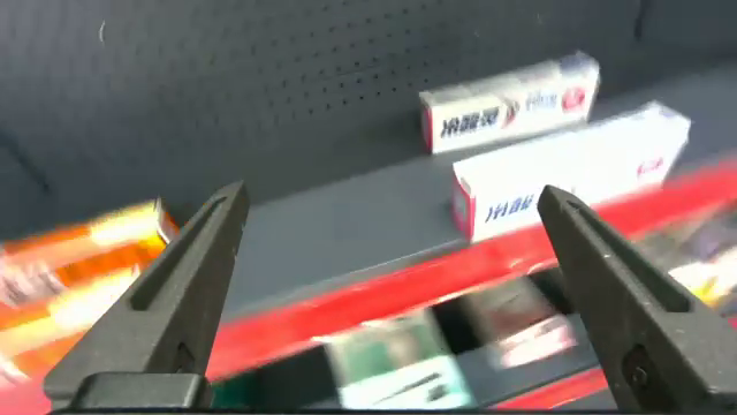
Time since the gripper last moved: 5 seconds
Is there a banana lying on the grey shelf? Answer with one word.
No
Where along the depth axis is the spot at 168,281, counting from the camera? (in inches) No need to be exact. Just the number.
4
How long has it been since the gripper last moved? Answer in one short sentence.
The gripper last moved 5 seconds ago.
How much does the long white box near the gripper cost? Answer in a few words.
Can't tell from the photo
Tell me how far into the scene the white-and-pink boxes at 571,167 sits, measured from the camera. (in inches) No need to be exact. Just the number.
11
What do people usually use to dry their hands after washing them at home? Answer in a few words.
A hand towel
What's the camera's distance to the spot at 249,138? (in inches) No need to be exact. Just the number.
20
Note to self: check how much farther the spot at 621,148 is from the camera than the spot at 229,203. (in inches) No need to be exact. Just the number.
7
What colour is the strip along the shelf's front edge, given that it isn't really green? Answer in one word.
Red
